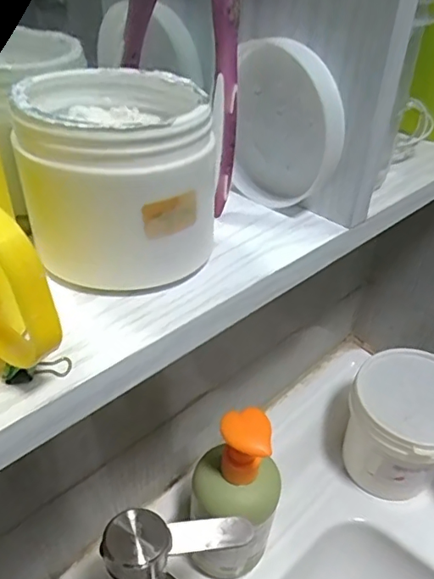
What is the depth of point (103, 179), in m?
0.190
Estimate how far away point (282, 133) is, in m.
0.267
